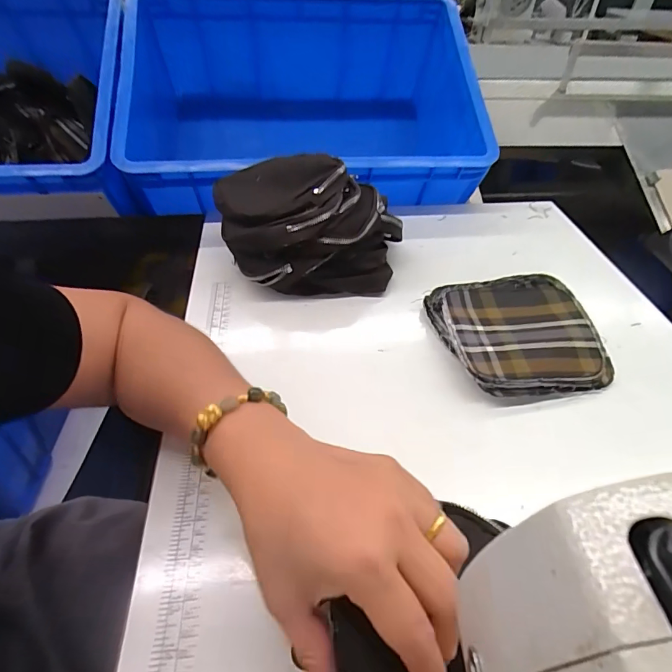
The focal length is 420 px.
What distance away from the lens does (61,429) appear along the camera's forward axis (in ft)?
2.349

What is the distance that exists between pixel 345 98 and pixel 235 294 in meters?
0.569

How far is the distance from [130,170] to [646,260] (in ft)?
4.296

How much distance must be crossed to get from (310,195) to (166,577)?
1.235 feet

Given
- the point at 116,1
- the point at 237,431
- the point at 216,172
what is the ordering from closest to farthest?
the point at 237,431 < the point at 216,172 < the point at 116,1

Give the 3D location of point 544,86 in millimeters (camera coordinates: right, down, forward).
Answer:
(461, -552, 933)

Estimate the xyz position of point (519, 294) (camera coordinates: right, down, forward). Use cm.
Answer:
(20.0, -4.6, 46.0)

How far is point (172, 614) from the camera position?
0.867ft

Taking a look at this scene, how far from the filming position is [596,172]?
1623 mm

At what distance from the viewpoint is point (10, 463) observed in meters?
0.613

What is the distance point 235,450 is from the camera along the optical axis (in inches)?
9.64

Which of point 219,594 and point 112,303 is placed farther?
point 112,303

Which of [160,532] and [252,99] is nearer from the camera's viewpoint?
[160,532]

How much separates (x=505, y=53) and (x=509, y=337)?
1.275 meters

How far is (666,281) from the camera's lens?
1146mm

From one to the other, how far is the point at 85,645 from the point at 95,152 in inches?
20.36

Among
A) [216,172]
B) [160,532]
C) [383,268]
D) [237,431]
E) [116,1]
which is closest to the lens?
[237,431]

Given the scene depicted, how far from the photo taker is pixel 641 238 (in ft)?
3.915

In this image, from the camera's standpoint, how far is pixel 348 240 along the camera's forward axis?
1.481 ft

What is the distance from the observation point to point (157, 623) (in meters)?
0.261

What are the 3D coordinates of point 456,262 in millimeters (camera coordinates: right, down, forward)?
(160, -97, 559)

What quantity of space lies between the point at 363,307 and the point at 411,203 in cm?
25.6

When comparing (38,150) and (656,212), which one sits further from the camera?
(656,212)
